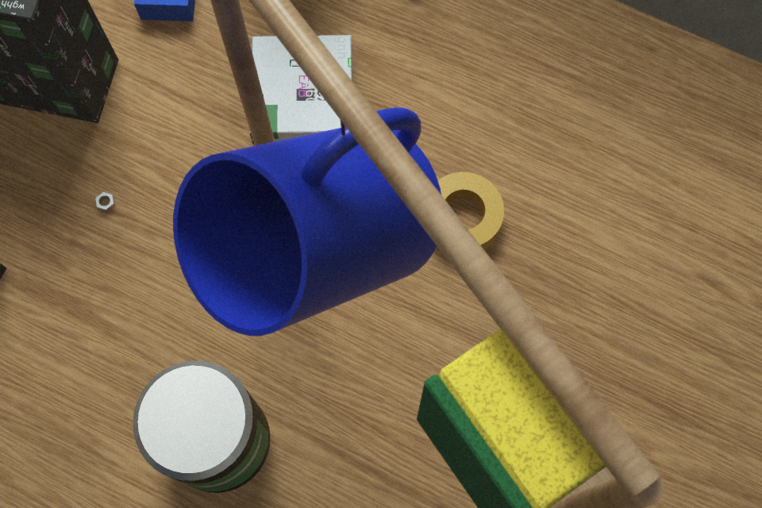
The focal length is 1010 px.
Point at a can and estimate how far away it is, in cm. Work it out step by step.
Pixel: (201, 427)
Endpoints: (159, 471), (244, 386)
Apparent size = sqrt((244 - 159)^2 + (471 - 386)^2) = 120 px
Real size ≈ 7.1 cm
Distance from the camera = focal length * real size / apparent size = 1010 * 7.1 / 120 = 59.8 cm
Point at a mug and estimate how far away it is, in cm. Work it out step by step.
Pixel: (329, 215)
Endpoints: (261, 145), (330, 308)
Apparent size = sqrt((330 - 261)^2 + (308 - 145)^2) = 177 px
Real size ≈ 7.9 cm
Distance from the camera = focal length * real size / apparent size = 1010 * 7.9 / 177 = 45.1 cm
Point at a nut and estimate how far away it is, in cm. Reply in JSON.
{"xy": [101, 198], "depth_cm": 78.0}
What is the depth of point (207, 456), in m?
0.616
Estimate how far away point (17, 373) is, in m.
0.743
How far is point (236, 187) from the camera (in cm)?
49.1
